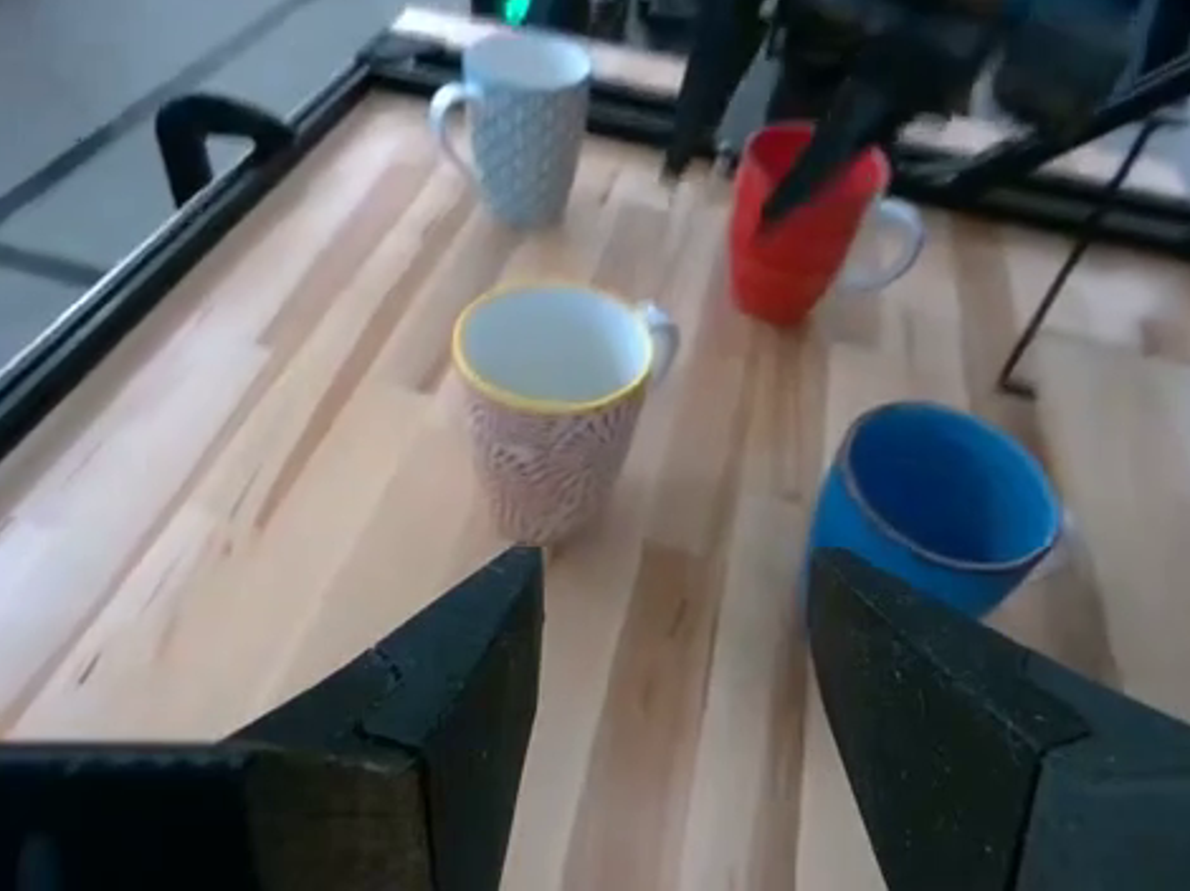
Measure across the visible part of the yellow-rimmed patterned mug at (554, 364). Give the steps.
Real size ≈ 10.6 cm
Opposite edges: (490, 497), (590, 290)
Size in pixels = sqrt((590 - 490)^2 + (497 - 290)^2) = 230 px
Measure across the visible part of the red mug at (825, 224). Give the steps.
Real size ≈ 11.3 cm
Opposite edges: (732, 224), (922, 224)
Size in pixels = 922 - 732 = 190 px
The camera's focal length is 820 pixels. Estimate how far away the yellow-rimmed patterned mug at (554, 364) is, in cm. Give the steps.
Distance from the camera = focal length * real size / size in pixels = 820 * 10.6 / 230 = 37.8 cm
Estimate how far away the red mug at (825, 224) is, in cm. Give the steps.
Distance from the camera = focal length * real size / size in pixels = 820 * 11.3 / 190 = 48.8 cm
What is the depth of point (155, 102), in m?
2.326
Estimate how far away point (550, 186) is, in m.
0.564
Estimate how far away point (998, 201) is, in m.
0.661
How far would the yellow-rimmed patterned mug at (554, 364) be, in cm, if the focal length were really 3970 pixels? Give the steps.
Distance from the camera = focal length * real size / size in pixels = 3970 * 10.6 / 230 = 183.0 cm
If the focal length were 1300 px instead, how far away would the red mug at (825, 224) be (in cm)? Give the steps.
Distance from the camera = focal length * real size / size in pixels = 1300 * 11.3 / 190 = 77.3 cm
